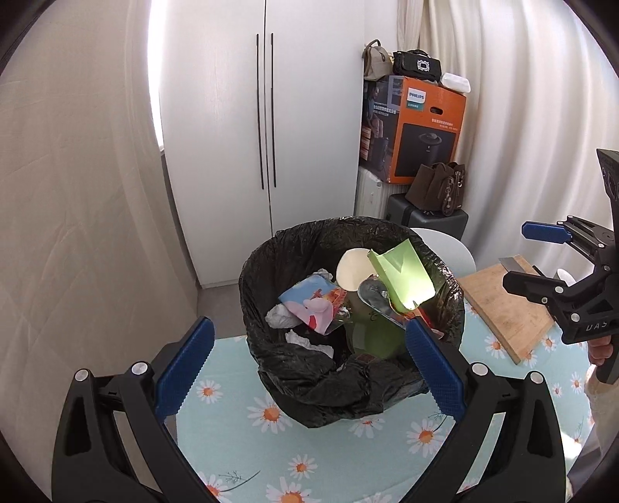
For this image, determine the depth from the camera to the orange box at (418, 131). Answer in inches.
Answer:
The camera is 35.7 inches from the orange box at (418, 131).
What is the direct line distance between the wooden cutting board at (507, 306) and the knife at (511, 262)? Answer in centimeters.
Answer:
Close to 20.3 centimeters.
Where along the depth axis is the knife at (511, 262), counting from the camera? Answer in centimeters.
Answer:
Estimated at 50.9 centimeters.
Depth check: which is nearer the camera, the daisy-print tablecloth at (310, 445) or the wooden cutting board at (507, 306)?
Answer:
Closer: the daisy-print tablecloth
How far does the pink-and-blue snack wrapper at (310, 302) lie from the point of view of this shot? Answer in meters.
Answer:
Depth: 0.297 meters.
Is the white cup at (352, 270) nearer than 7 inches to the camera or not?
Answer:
no
